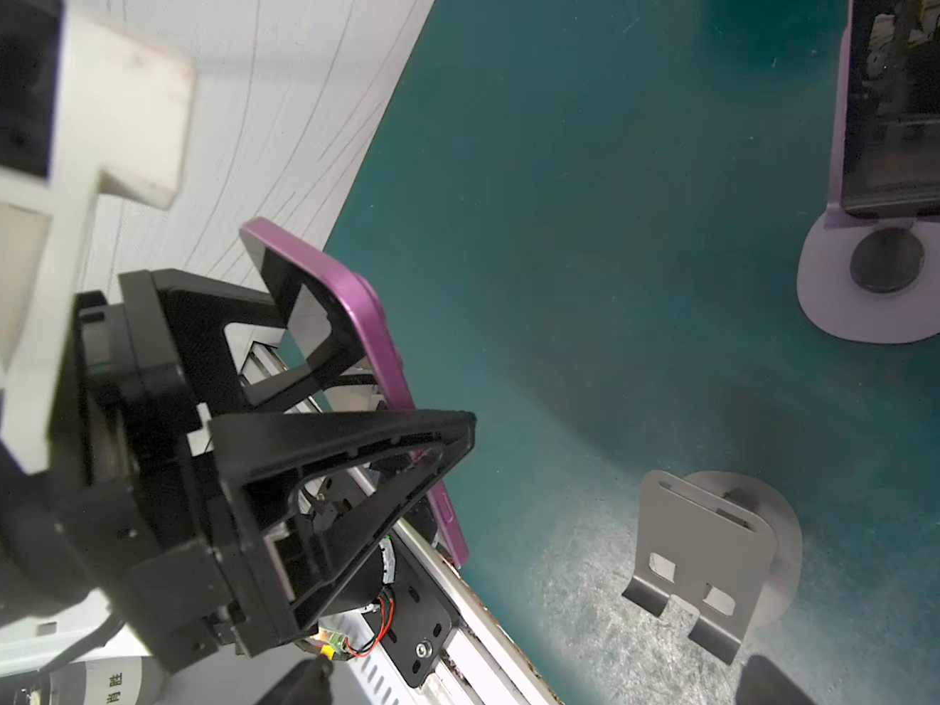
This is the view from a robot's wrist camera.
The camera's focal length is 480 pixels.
For someone looking through this camera's viewfinder, is the purple stand at pixel (909,315) on their right or left?
Answer: right
Which side edge of the image, left or right, would the purple stand at pixel (909,315) reach if pushed sideways along the longest route out?
Answer: left
